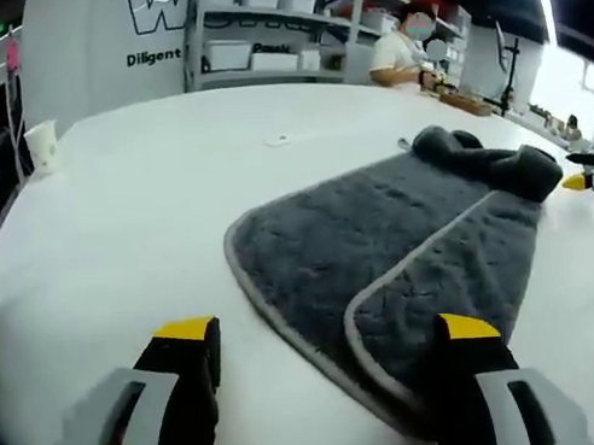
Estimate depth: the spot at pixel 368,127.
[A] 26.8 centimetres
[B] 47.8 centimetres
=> [B] 47.8 centimetres
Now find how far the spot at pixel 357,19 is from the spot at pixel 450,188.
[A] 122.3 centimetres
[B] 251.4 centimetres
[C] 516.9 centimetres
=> [B] 251.4 centimetres
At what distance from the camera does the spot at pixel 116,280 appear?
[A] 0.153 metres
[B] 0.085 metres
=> [A] 0.153 metres
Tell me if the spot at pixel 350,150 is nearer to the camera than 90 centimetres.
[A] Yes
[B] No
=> [A] Yes
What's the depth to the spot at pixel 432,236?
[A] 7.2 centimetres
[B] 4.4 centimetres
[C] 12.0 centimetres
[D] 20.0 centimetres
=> [D] 20.0 centimetres
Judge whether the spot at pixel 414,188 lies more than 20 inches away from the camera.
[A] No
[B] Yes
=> [A] No
